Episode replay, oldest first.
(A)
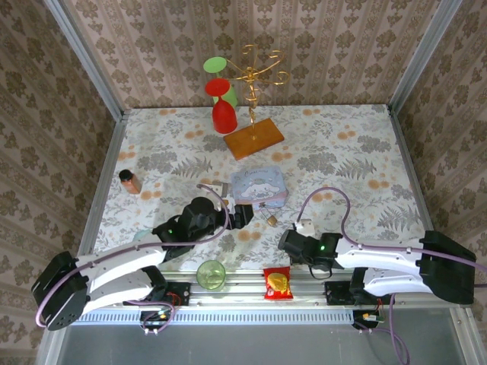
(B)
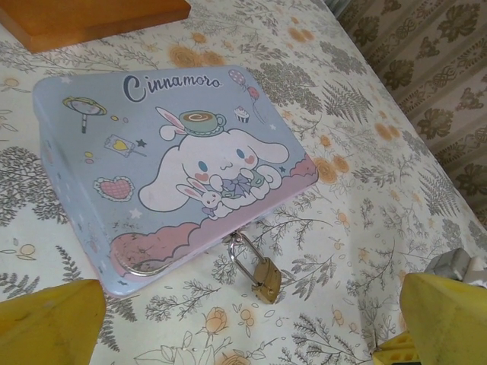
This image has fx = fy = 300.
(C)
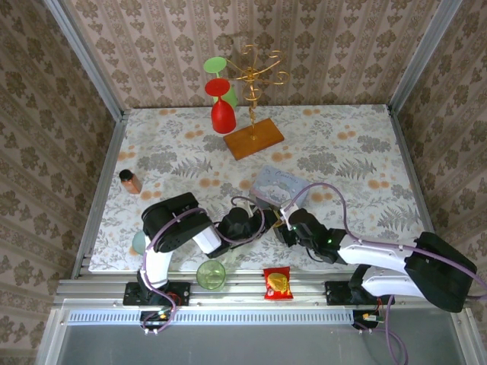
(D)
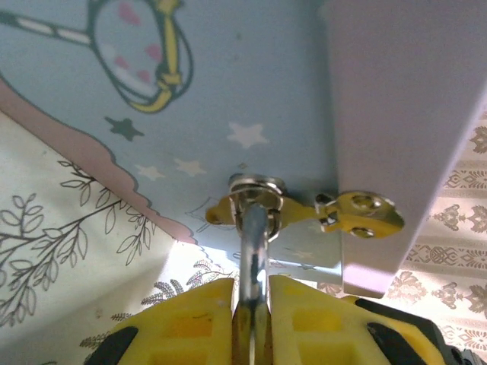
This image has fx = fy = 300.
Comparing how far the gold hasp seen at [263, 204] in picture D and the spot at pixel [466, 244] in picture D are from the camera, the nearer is the gold hasp seen at [263, 204] in picture D.
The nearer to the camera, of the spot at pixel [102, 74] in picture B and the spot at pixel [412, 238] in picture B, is the spot at pixel [102, 74] in picture B.
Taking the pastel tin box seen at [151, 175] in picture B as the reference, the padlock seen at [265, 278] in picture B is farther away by 0.065 metres.
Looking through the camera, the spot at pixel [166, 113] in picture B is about 0.199 metres away.
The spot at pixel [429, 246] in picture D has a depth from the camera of 0.545 metres.
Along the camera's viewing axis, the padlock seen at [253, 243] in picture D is 0.064 metres out.
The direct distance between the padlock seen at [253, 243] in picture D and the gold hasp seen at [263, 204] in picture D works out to 0.009 metres.
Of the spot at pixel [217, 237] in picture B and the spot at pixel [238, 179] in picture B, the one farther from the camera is the spot at pixel [238, 179] in picture B.
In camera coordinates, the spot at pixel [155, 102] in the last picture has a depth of 0.044 metres.
